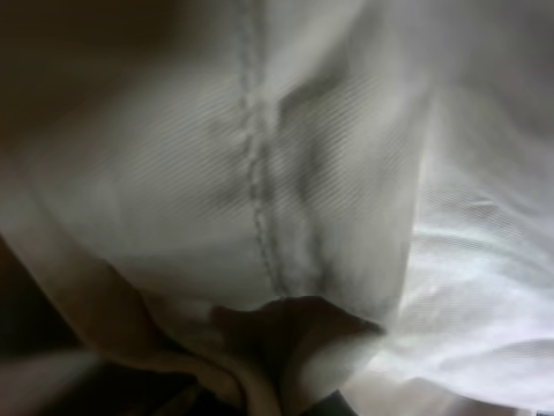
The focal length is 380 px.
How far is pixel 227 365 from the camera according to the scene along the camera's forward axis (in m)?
0.069

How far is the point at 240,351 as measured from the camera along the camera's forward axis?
0.076 metres

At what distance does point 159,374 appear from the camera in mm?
93

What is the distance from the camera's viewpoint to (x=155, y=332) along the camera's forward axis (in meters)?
0.092

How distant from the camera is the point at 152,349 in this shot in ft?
0.301

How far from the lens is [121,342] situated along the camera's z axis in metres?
0.090

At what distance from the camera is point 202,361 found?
0.092 metres
